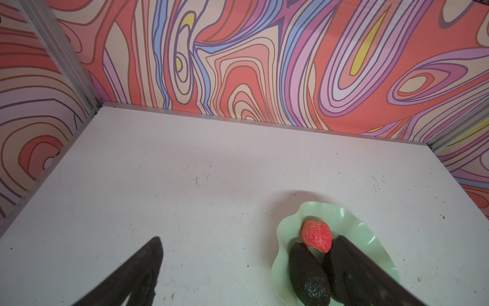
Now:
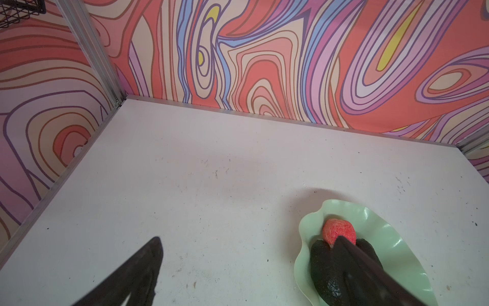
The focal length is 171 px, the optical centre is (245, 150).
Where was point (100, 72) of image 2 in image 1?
[72, 79]
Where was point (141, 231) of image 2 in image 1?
[116, 245]
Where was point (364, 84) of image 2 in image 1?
[340, 88]
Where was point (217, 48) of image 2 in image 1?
[195, 54]
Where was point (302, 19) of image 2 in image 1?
[276, 26]
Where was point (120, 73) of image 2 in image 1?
[95, 80]
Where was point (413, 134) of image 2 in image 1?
[388, 134]
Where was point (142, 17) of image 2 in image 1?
[115, 24]
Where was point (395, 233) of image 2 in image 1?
[368, 231]
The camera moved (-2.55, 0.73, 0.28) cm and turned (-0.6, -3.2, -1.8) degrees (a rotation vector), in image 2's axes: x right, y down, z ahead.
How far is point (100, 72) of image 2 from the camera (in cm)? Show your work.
In image 1: (72, 79)
Lens distortion: small, but non-square pixels can throw off triangulation
Depth ~ 47.6 cm
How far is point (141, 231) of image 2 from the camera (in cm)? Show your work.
In image 1: (116, 245)
Lens distortion: small, but non-square pixels can throw off triangulation
Depth ~ 32.2 cm
